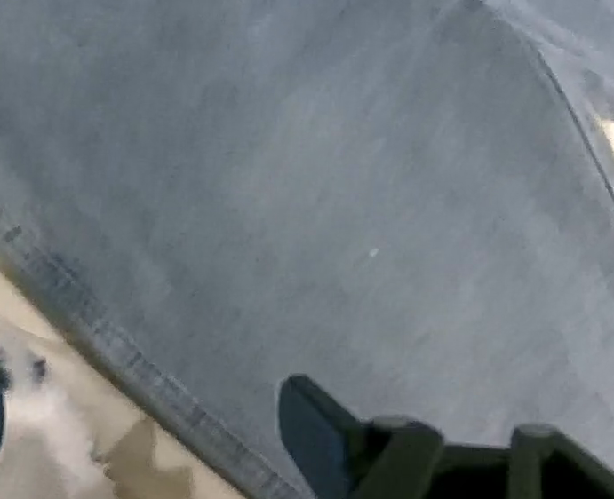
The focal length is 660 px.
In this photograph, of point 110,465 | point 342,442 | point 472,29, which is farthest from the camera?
point 472,29

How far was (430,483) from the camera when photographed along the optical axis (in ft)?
0.289

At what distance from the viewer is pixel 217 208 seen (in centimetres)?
26.4

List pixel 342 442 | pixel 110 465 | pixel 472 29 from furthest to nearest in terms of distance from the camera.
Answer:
1. pixel 472 29
2. pixel 110 465
3. pixel 342 442

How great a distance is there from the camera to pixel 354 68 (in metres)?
0.290

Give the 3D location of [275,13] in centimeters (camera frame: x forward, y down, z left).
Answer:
(28.2, -10.3, 1.1)

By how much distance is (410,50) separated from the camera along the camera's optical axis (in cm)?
29.8

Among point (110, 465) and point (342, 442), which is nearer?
point (342, 442)

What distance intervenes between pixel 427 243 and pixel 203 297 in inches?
4.06

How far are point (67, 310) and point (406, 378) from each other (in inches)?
5.70

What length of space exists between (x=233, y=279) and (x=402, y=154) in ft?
0.312

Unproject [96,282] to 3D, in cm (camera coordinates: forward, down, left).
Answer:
(23.6, 1.2, 7.7)

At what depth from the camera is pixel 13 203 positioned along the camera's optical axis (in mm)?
225

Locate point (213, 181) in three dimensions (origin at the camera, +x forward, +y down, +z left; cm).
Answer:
(26.5, -2.7, 3.7)

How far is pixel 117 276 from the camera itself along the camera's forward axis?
0.790 ft

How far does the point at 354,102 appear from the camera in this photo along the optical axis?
0.288 meters

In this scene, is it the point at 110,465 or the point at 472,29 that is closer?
the point at 110,465

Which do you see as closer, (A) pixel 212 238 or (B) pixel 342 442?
(B) pixel 342 442

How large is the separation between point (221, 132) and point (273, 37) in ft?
0.165

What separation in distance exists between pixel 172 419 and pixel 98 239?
0.240ft

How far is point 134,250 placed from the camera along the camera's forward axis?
24.7 cm

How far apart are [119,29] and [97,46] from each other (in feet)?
0.040

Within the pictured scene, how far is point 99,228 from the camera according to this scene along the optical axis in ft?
0.794
